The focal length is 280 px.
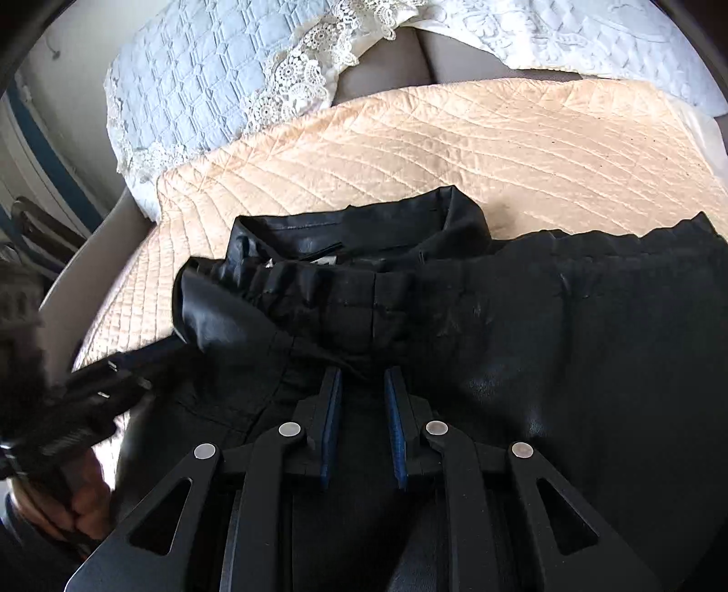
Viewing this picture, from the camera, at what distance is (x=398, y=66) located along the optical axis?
281 millimetres

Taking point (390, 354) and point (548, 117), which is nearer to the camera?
point (390, 354)

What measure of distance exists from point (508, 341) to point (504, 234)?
10.7cm

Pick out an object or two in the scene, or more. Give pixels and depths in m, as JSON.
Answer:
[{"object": "bedspread", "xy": [455, 146], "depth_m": 0.249}, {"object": "trousers", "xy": [568, 342], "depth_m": 0.086}]

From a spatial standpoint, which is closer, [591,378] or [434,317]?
[591,378]

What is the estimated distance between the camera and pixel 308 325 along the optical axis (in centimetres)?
12.6

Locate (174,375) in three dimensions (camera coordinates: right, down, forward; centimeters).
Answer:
(-9.7, 3.6, 12.3)

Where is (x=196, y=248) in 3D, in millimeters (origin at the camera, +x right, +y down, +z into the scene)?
(-201, -72, 301)

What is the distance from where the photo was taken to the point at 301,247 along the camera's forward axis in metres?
0.20

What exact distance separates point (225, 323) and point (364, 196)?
165 mm

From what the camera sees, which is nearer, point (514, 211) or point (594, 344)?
point (594, 344)

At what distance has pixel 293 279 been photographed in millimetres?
136

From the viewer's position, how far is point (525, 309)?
9.7 centimetres

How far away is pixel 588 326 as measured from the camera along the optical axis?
85 millimetres

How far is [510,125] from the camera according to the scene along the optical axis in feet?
0.76

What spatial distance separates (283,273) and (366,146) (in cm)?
23.2

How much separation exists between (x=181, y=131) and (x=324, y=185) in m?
0.37

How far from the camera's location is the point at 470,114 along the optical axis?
26.4 cm
